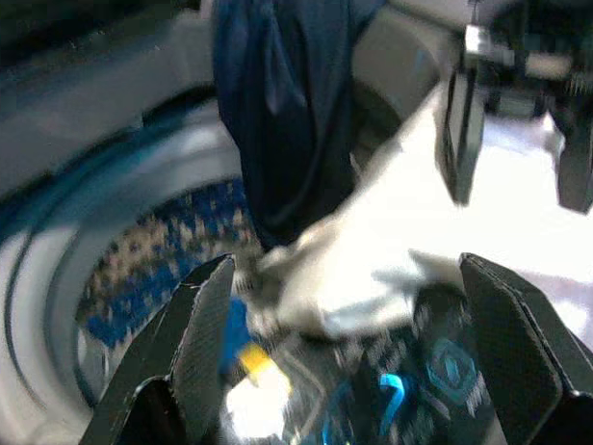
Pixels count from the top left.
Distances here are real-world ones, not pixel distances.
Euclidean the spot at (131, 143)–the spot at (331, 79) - 21.9 cm
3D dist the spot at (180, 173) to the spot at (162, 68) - 13.0 cm
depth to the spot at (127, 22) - 33.3 cm
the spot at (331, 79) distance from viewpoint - 34.7 cm
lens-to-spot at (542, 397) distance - 6.9 cm
